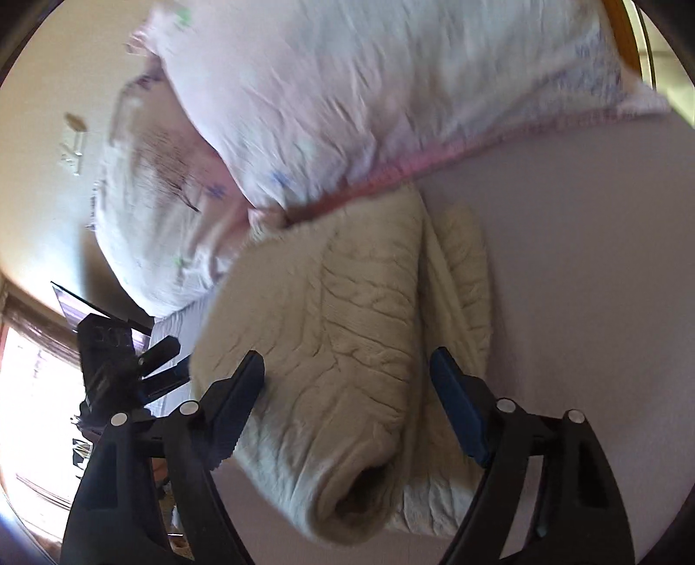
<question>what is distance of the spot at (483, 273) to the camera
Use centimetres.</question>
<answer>It's roughly 13 centimetres from the lens.</answer>
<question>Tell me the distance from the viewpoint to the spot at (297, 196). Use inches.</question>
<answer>Estimated at 9 inches.</answer>
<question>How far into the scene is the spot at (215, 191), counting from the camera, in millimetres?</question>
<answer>Estimated at 288 millimetres.</answer>
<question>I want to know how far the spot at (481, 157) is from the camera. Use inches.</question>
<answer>About 7 inches from the camera.</answer>
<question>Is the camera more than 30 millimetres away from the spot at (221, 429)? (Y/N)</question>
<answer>Y</answer>
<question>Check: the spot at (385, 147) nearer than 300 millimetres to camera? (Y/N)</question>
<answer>Y</answer>
